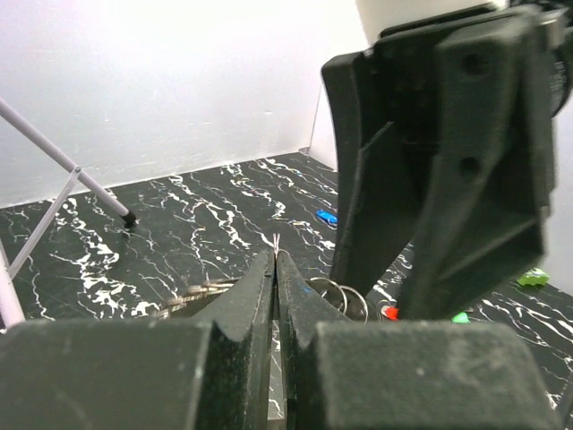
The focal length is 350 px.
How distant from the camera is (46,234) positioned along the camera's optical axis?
0.52 meters

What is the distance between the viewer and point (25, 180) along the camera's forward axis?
1.879 feet

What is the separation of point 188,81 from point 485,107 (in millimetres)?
659

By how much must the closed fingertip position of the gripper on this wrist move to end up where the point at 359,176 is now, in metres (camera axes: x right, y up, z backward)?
(0.037, 0.037, -0.008)

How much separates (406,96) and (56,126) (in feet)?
1.97

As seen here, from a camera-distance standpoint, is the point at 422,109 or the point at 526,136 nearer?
the point at 526,136

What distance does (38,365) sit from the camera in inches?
1.29

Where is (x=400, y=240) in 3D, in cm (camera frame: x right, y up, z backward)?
(6.3, -1.2, -18.1)

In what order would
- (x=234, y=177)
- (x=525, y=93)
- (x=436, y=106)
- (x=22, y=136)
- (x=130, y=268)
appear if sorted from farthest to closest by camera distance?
(x=234, y=177) → (x=22, y=136) → (x=130, y=268) → (x=436, y=106) → (x=525, y=93)

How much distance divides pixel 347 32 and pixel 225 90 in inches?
13.04

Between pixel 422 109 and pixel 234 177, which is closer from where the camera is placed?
pixel 422 109

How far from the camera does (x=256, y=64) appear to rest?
755 millimetres

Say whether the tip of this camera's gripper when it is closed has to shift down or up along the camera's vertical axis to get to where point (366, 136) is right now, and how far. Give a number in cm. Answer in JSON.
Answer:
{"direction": "up", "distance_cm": 5.4}

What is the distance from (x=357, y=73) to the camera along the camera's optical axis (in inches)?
5.74

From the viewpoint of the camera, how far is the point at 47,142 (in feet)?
1.28

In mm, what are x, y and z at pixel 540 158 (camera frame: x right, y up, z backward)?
(94, 21, -124)

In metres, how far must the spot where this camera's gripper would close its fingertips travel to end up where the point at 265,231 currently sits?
0.47

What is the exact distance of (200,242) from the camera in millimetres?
558

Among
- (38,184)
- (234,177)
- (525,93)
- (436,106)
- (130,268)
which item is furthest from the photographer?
(234,177)

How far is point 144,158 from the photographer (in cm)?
69.2

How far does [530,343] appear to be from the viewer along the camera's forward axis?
0.47m

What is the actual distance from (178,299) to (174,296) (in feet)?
0.04

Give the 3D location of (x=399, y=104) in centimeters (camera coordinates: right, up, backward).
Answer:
(5.2, 5.0, -15.3)

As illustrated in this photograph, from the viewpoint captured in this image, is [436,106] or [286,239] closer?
[436,106]

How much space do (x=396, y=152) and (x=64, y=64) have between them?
0.57 meters

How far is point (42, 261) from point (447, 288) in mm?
514

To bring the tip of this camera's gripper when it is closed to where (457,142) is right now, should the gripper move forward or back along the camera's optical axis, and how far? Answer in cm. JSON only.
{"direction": "back", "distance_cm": 3.1}
